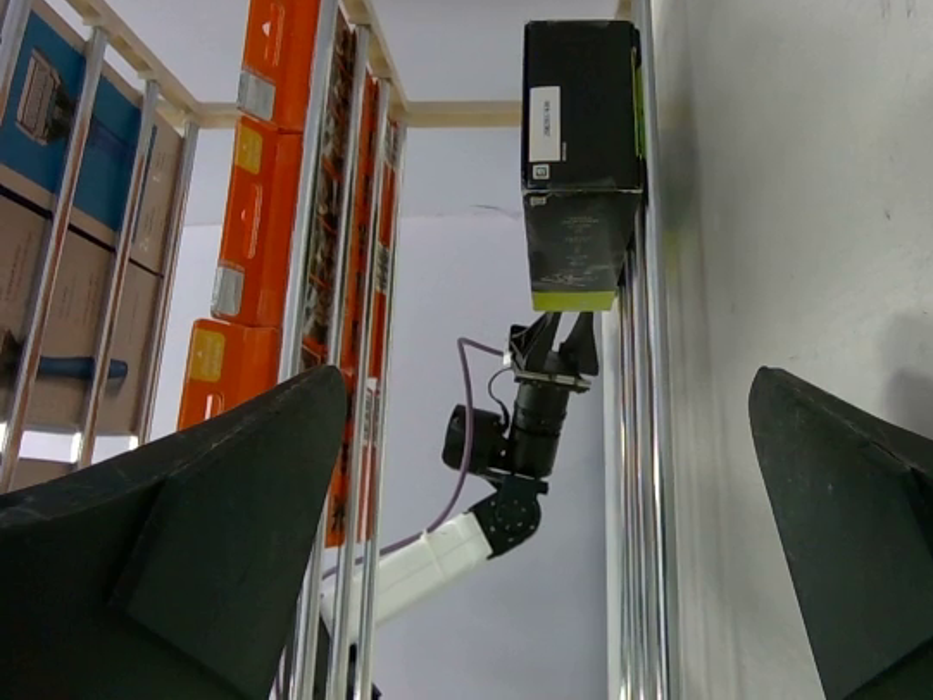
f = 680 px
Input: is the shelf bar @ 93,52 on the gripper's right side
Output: No
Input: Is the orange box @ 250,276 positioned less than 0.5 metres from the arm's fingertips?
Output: Yes
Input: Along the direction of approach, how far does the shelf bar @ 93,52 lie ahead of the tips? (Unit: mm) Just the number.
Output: 296
